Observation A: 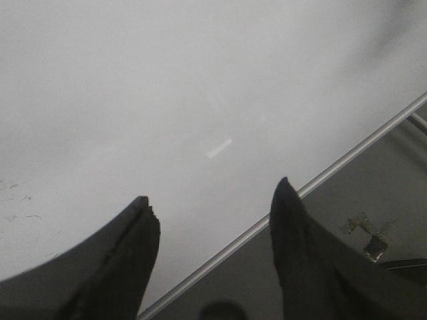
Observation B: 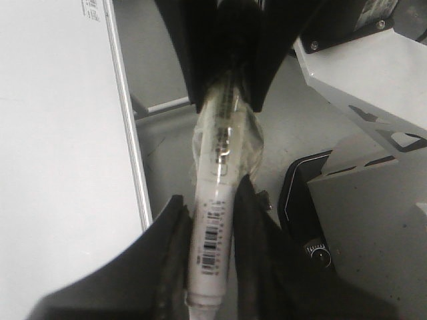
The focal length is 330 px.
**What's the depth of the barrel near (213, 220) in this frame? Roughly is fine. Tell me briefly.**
12 centimeters.

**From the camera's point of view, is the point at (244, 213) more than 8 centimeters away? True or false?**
true

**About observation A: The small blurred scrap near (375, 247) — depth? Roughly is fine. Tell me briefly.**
Depth: 106 centimeters.

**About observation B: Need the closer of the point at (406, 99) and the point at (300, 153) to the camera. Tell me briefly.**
The point at (406, 99) is nearer the lens.

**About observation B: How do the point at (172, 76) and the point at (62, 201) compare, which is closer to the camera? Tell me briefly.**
The point at (62, 201), it seems.

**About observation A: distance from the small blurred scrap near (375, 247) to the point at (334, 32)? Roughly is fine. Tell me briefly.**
roughly 91 centimeters

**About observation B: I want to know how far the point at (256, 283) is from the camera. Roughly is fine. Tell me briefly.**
8 centimeters.

